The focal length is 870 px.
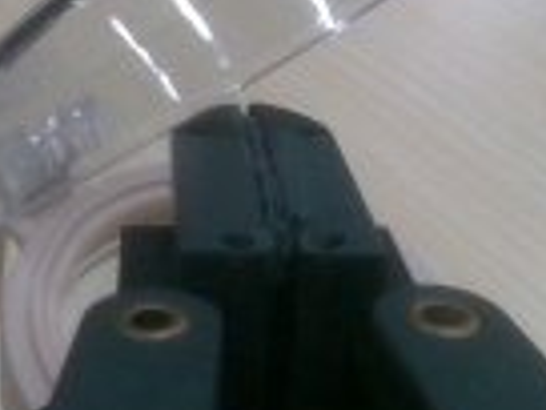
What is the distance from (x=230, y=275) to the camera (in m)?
0.080

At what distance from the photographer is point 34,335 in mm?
122

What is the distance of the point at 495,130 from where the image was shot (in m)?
0.363

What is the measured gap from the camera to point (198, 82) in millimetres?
110

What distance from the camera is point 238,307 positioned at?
80 millimetres

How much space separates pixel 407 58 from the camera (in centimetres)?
39.2

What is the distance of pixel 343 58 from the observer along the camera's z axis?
15.06 inches

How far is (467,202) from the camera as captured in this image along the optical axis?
32.6 centimetres
